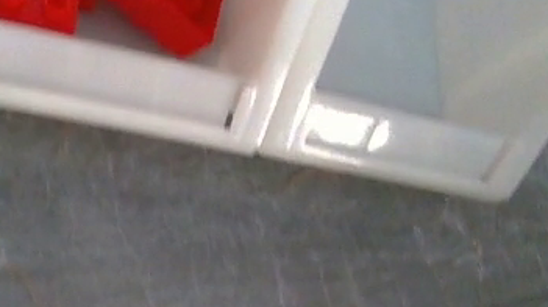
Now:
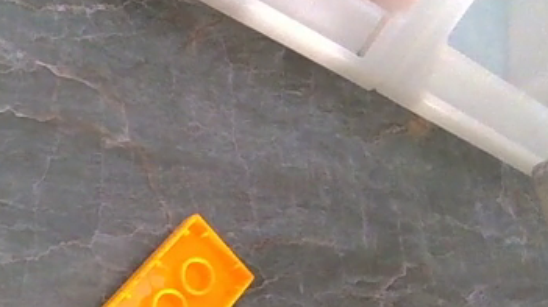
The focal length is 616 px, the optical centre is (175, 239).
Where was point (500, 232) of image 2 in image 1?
[448, 254]
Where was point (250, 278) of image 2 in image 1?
out of view
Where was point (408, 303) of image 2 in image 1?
out of view
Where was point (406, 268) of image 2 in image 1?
out of view
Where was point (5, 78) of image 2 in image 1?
out of view
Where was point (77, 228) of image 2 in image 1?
out of view
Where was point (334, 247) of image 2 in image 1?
out of view
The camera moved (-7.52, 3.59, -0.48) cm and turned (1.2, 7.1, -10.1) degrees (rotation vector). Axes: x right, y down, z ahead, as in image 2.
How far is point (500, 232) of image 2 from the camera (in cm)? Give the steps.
Same point in image 1: (448, 254)
Lens distortion: small
With the camera's turn undone = (448, 254) rotated by (-1.2, -7.1, 10.1) degrees = (354, 305)
Parallax in x = 354 − 500 = -146 px
Pixels from centre = 354 − 175 = 179 px
Depth = (focal length × move right − pixels from centre × move ahead) ÷ parallax = (616 × (-7.52) − 179 × (-0.48)) ÷ (-146) = (-4632.32 − (-85.92)) ÷ (-146) = -4546.4 ÷ (-146) = 31.1 cm
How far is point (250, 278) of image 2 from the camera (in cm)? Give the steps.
Same point in image 1: out of view, so can't triangulate
Depth by eye ≈ 22.0 cm
